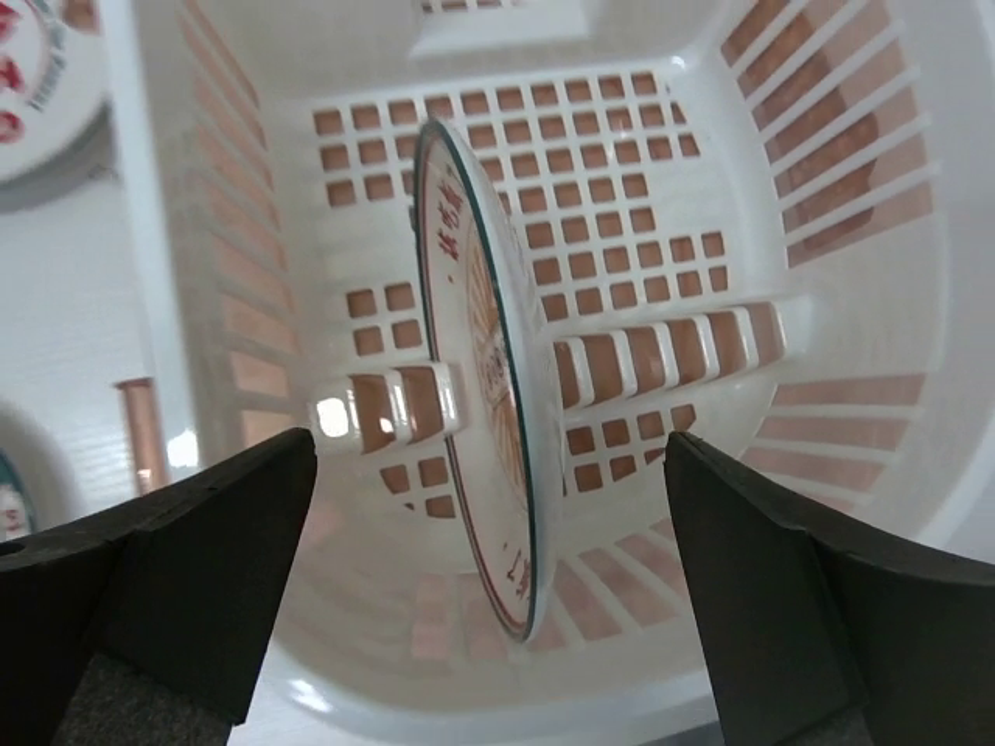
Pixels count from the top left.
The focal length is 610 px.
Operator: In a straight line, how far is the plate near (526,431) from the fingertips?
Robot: It's 0.011 m.
